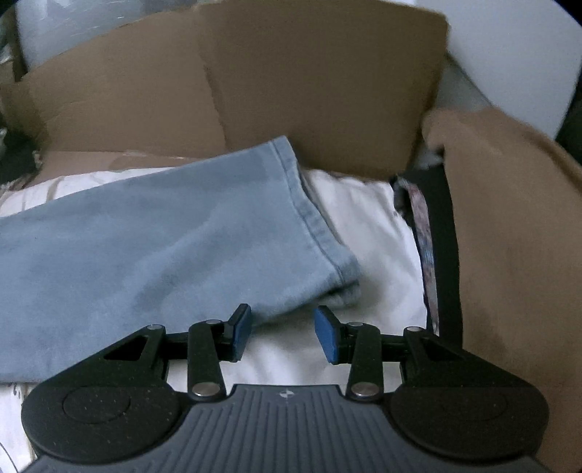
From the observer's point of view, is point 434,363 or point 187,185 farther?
point 187,185

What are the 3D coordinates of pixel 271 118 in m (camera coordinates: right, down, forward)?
(-0.025, -0.140, 0.269)

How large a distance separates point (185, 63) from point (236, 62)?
57 millimetres

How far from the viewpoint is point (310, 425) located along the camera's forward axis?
0.146ft

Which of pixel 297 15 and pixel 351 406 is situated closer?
pixel 351 406

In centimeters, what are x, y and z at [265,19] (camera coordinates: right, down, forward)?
(-2.6, -20.6, 17.9)

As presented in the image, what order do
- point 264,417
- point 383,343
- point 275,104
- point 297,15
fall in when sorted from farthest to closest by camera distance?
point 275,104, point 297,15, point 383,343, point 264,417

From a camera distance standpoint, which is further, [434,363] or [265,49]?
[265,49]

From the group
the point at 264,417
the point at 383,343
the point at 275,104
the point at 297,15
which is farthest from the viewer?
the point at 275,104

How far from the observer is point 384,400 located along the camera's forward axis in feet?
0.178

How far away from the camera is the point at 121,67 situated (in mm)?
213

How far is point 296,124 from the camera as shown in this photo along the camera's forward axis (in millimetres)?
270

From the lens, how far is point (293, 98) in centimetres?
24.7

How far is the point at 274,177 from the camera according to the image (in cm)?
26.0

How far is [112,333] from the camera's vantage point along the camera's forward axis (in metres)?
0.166

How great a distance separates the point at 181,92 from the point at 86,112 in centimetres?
17.3

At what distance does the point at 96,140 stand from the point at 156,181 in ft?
0.598

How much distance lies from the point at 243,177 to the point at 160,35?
7.29 inches

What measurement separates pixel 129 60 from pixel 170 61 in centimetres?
5.7

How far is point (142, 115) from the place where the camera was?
270mm

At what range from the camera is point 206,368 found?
0.213 ft

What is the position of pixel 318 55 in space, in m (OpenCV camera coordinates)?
(0.022, -0.177, 0.204)

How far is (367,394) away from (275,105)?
274 mm
